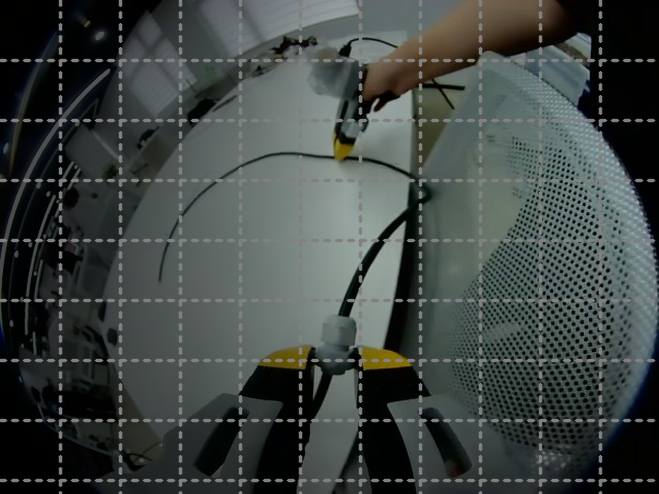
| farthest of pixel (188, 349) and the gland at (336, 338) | pixel (188, 349) |
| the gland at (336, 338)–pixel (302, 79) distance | 951 mm |
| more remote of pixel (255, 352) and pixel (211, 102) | pixel (211, 102) |
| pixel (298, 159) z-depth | 420 mm |
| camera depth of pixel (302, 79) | 691 mm |
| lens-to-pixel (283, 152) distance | 445 mm |
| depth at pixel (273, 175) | 420 mm |
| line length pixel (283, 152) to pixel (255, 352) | 401 mm |
